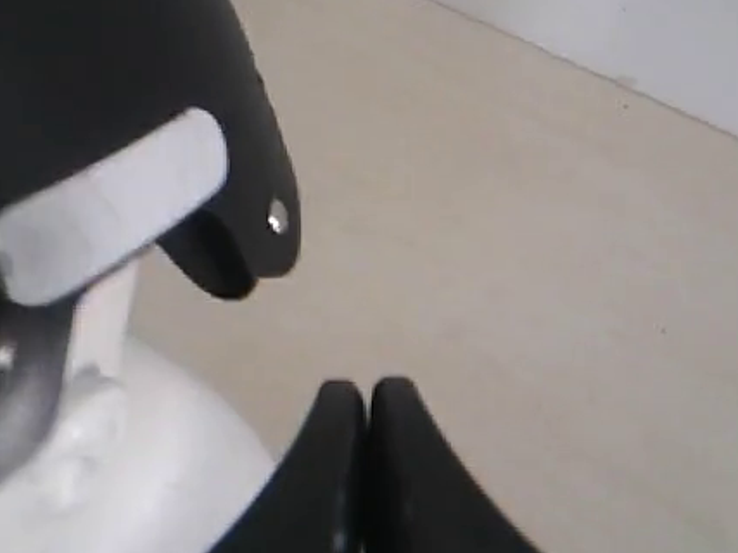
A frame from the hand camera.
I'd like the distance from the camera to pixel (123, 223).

17.4 centimeters

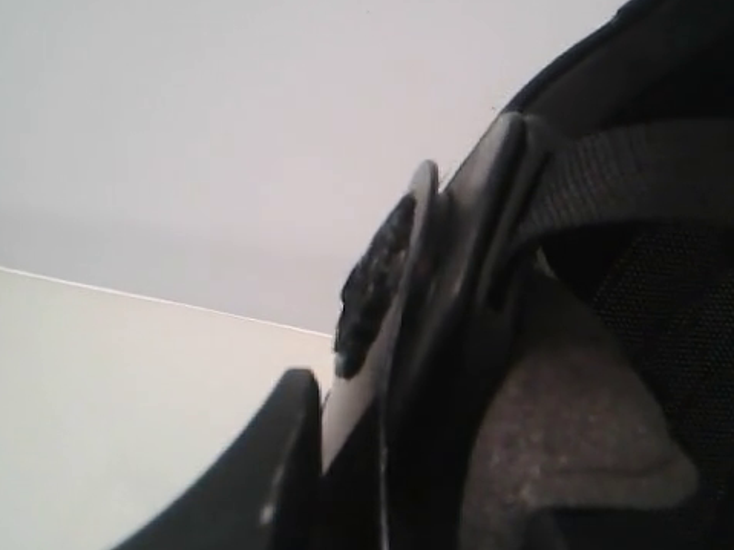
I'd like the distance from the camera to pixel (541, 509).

8.0 centimeters

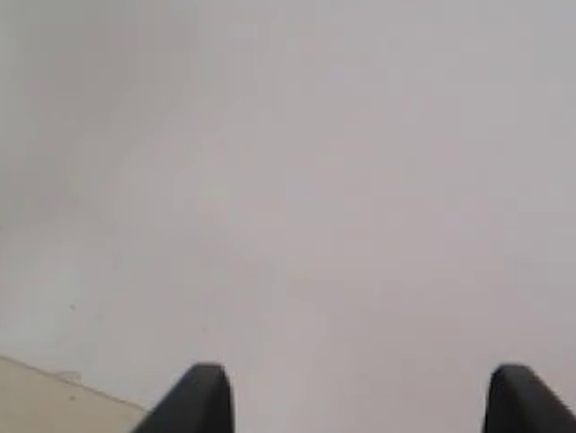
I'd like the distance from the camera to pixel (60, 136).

62.8 centimeters

